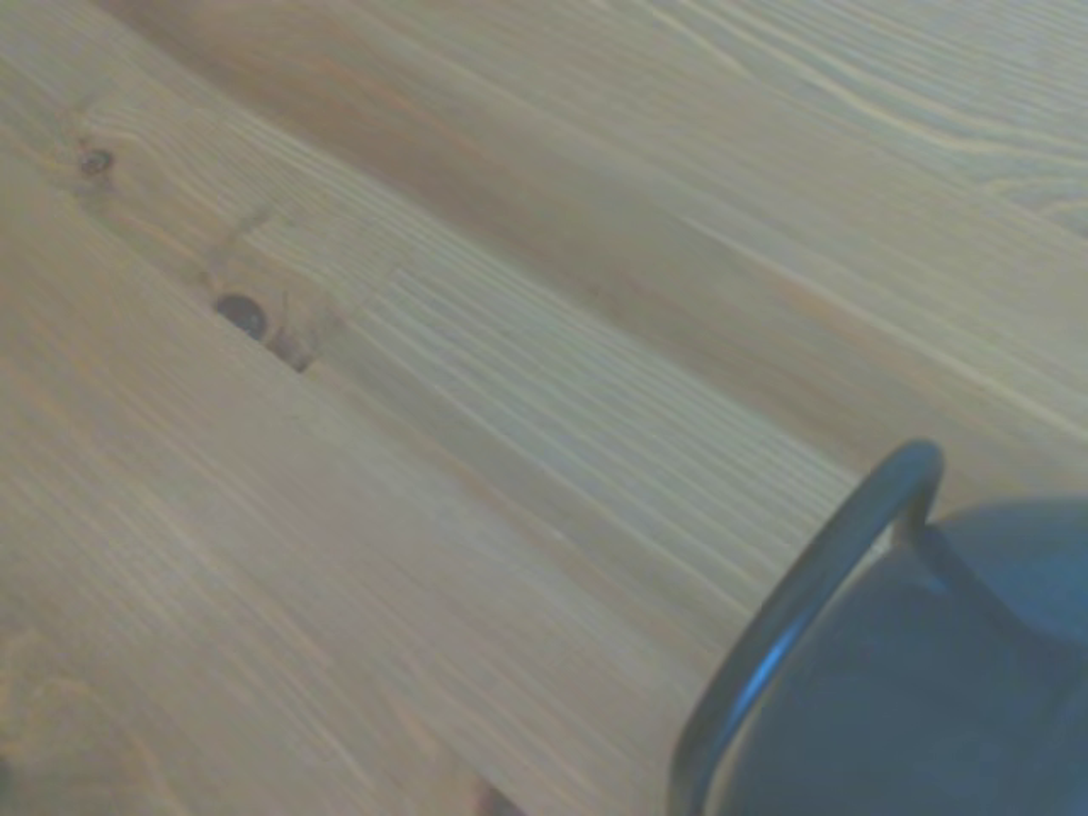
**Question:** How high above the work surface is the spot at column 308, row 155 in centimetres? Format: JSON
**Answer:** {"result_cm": 0.0}

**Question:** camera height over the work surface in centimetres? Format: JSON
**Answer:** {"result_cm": 23.9}

